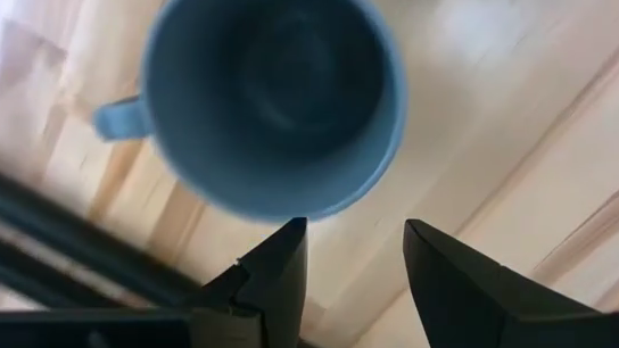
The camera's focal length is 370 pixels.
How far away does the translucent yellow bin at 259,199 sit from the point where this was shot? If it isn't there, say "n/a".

n/a

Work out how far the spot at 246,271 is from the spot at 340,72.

137 millimeters

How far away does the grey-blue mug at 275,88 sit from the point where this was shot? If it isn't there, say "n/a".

194 millimeters

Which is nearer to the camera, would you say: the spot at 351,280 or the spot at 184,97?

the spot at 184,97

